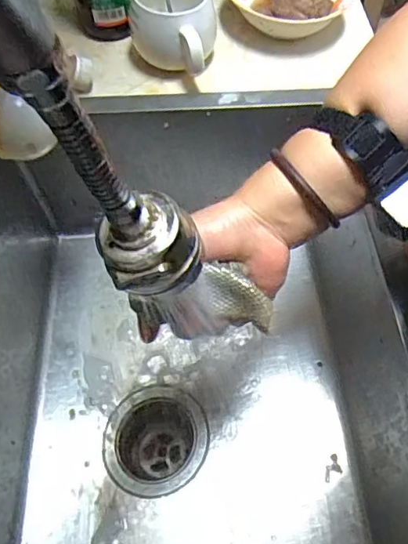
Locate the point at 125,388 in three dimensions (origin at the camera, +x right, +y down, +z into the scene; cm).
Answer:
(-8.5, 12.6, 60.0)

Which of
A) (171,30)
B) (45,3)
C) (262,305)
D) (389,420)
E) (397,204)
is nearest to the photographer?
(397,204)

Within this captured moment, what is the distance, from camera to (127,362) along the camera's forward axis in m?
0.608

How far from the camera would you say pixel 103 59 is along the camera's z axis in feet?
1.802

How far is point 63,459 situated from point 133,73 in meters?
0.415

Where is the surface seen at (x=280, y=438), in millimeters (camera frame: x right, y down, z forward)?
(85, 178, 570)

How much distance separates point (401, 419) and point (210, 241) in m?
0.215

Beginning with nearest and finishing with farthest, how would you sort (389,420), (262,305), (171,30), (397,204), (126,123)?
(397,204) < (262,305) < (389,420) < (171,30) < (126,123)

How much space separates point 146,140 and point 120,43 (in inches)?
4.70

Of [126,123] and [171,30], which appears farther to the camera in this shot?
[126,123]

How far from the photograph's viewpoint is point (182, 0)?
0.524m

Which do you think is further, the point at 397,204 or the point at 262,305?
the point at 262,305

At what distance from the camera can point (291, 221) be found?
366 mm

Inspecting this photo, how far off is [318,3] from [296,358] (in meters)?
0.420

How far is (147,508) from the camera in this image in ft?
1.781

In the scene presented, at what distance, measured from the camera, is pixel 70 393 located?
600 mm

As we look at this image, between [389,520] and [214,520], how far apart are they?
0.556 ft

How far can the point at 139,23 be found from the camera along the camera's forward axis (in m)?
0.504

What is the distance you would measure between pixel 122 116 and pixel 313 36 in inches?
9.53

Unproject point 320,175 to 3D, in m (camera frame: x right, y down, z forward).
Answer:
(0.083, -0.068, 0.350)

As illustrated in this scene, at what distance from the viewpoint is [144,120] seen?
0.534 m

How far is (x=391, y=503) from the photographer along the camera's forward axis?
46.5 centimetres

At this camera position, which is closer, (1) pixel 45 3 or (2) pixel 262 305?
(2) pixel 262 305
